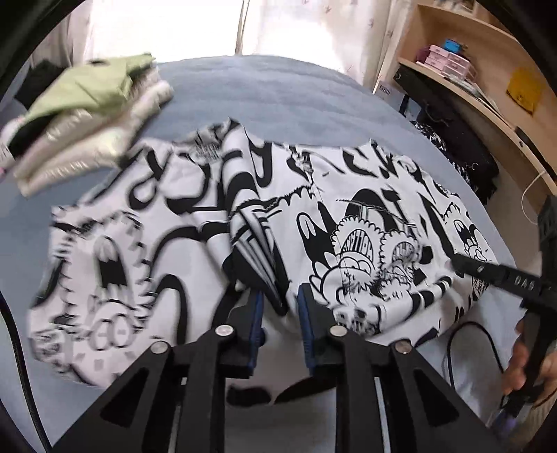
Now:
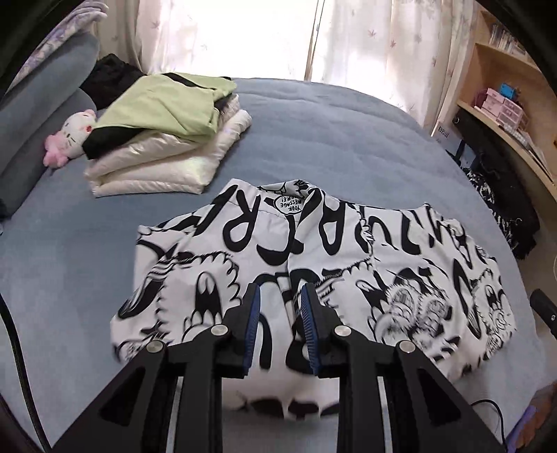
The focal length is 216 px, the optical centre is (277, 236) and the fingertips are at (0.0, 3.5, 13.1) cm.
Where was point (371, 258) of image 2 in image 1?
[313, 187]
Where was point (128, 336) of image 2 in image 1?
[40, 326]
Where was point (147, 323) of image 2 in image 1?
[55, 308]
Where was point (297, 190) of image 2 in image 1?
[212, 135]
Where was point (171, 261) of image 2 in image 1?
[74, 234]
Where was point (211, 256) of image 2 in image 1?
[111, 218]
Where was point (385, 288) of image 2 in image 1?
[333, 229]
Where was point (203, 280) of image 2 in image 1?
[100, 245]
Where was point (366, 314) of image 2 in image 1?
[308, 270]
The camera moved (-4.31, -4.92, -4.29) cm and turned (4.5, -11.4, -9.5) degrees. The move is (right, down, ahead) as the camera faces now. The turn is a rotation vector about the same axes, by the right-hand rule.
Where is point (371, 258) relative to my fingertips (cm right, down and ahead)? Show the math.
Same point in image 1: (313, 187)
Lens distortion: small
Without the rotation = (313, 187) rotated by (-4.5, 11.4, 9.5) degrees = (365, 213)
Disparity in y = 213 - 258 = -45 px
Pixels from centre = 213 - 236 = -23 px
Depth = (focal length * move down - pixels from centre * move ahead) / disparity = (216 * (-4.92) - (-23) * (-4.29)) / (-45) = (-1062.72 - 98.67) / (-45) = -1161.39 / (-45) = 25.8 cm
Right of the camera: about 12.1 cm
Down from the camera: about 2.9 cm
Offset = (right, down, depth) - fingertips = (12.1, 2.9, 25.8) - (0.0, 3.5, 13.1) = (12.1, -0.6, 12.7) cm
Would the fingertips close on that exact spot? no
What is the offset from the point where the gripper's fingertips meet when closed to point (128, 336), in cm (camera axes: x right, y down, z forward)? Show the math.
Same point in image 1: (40, 326)
Lens distortion: too large to triangulate
Depth: about 17.1 cm
Right of the camera: about -16.0 cm
Down from the camera: about 10.8 cm
Offset = (right, down, depth) - fingertips = (-16.0, 10.8, 17.1) - (0.0, 3.5, 13.1) = (-16.0, 7.3, 4.0) cm
Would the fingertips close on that exact spot? no
